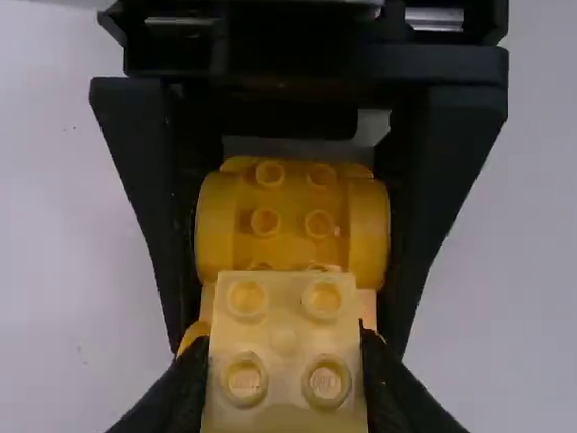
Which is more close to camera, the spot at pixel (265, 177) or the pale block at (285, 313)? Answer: The pale block at (285, 313).
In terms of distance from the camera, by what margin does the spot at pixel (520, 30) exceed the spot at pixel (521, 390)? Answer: ~5.6 cm.
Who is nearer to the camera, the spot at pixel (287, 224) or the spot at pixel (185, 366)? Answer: The spot at pixel (185, 366).
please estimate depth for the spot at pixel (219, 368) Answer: ~8.4 cm.
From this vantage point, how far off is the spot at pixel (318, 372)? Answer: ~8.4 cm.
